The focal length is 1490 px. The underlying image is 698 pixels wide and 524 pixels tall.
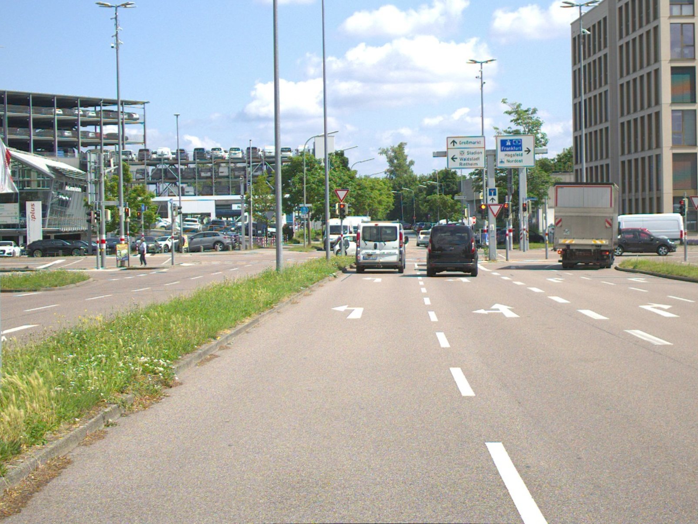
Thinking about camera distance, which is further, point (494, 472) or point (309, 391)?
point (309, 391)

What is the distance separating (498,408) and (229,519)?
5.27m

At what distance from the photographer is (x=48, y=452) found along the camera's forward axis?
9.77 metres

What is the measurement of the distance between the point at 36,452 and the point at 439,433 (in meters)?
3.19

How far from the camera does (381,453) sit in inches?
412

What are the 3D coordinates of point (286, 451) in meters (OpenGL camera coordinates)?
(-0.44, -1.32, -10.48)

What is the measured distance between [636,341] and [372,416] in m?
9.26

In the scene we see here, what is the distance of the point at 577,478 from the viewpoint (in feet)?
30.4

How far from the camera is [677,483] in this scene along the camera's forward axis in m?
9.09

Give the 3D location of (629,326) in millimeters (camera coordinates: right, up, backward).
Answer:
(4497, -1036, -23912)

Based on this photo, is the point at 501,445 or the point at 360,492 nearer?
the point at 360,492

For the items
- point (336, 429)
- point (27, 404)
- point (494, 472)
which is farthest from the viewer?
point (336, 429)

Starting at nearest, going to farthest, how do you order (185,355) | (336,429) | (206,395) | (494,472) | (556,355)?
(494,472)
(336,429)
(206,395)
(185,355)
(556,355)

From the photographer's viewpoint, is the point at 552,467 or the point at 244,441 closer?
the point at 552,467

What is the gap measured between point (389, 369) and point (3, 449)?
824cm

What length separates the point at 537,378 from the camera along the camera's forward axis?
51.4ft

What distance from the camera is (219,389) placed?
1461 cm

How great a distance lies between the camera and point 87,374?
13264 mm

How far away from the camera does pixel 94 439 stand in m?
10.7

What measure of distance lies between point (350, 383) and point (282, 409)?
7.55 feet

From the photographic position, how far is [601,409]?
42.4 ft

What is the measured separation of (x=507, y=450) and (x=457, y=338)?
11203 mm

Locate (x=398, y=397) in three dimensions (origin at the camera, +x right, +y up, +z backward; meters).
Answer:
(0.47, -1.25, -13.95)
